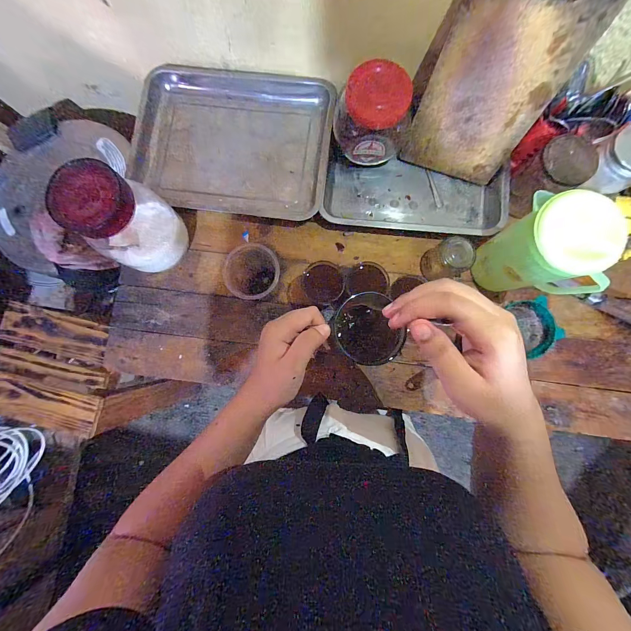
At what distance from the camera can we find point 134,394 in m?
0.809

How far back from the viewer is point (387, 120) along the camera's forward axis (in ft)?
1.616

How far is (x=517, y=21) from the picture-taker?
1.271ft

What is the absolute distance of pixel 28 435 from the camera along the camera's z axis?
913mm

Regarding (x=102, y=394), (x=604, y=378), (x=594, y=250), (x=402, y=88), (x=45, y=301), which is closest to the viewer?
(x=594, y=250)

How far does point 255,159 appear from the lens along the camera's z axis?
61.1cm

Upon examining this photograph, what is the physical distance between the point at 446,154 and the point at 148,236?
568 mm

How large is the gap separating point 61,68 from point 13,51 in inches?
4.00

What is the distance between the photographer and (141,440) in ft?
2.777

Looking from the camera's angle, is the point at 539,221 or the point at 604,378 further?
the point at 604,378

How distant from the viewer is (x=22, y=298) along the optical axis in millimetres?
1046

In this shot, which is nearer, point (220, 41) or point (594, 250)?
point (594, 250)

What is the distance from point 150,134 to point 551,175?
2.446 ft

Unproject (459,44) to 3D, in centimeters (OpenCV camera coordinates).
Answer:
(20.7, -39.0, 42.5)

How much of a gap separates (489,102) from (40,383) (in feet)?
3.831

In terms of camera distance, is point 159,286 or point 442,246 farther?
point 159,286

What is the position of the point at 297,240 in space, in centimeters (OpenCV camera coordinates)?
(-3.7, -15.1, 59.5)

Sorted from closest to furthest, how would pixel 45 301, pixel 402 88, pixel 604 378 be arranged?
pixel 402 88
pixel 604 378
pixel 45 301

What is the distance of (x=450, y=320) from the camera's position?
7.64 inches

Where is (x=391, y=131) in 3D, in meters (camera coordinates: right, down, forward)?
(0.131, -0.317, 0.506)

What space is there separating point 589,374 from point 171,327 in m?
0.797

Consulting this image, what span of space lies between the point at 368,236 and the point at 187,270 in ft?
1.216

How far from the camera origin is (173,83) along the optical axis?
623 mm
